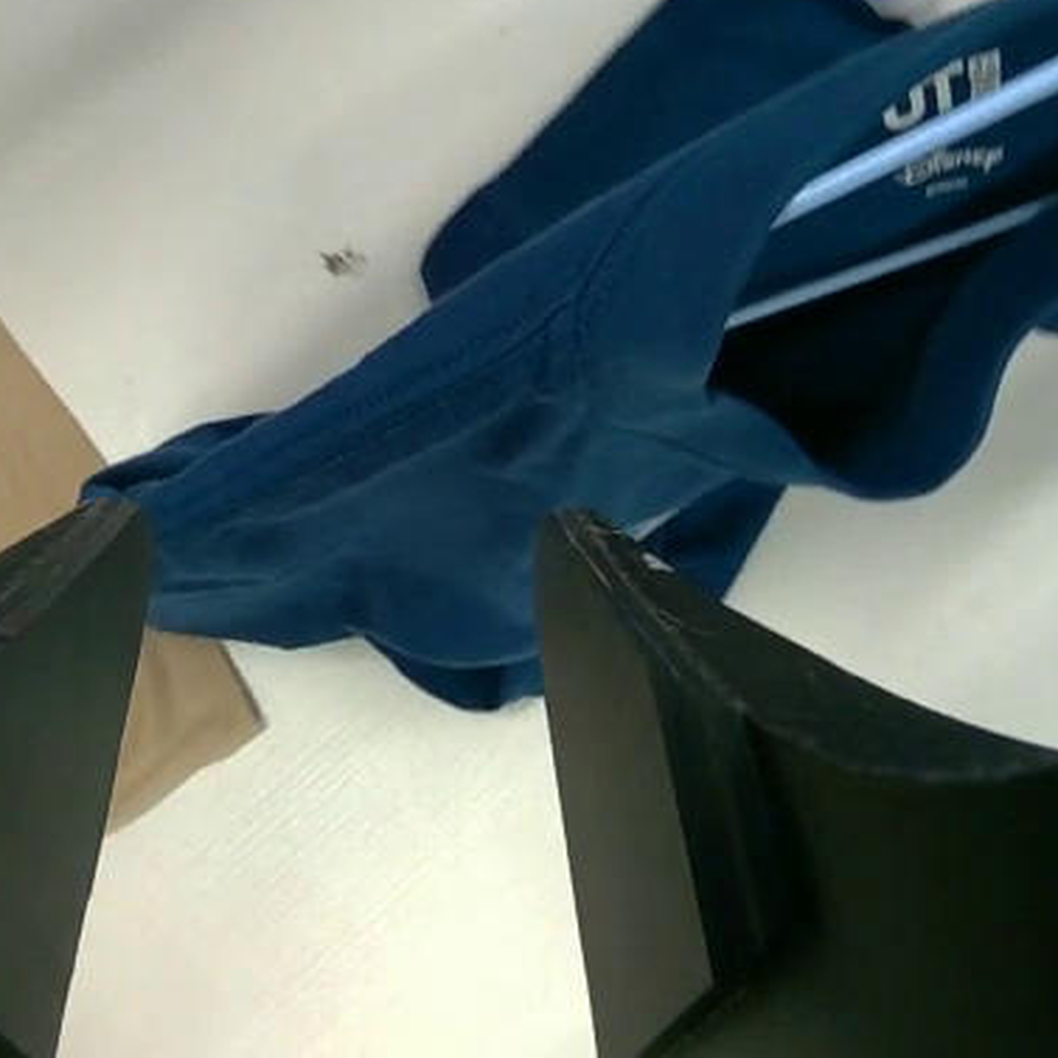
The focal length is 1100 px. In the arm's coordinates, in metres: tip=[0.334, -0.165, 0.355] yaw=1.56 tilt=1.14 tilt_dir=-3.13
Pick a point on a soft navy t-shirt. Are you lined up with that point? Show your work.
Soft navy t-shirt: at (571, 371)
Where the gripper would land if lowered straight down: (406, 641)
Gap right in the image ≈ 0.039 m
Gap up in the image ≈ 0.033 m
Image right, in the arm's axes = (cos(yaw), sin(yaw)) = (cos(1.56), sin(1.56)) = (0.011, 1.000)
Image up, in the arm's axes = (-sin(yaw), cos(yaw)) = (-1.000, 0.011)
Move = gap right * image right + gap up * image up = 0.039 * (0.011, 1.000) + 0.033 * (-1.000, 0.011) = (-0.033, 0.039) m
New position = tip + move = (0.334, -0.165) + (-0.033, 0.039) = (0.301, -0.126) m
Length of the move = sqrt((-0.033)^2 + 0.039^2) = 0.051 m
Lined up (within 0.02 m)? 0.051 >= 0.02, so no
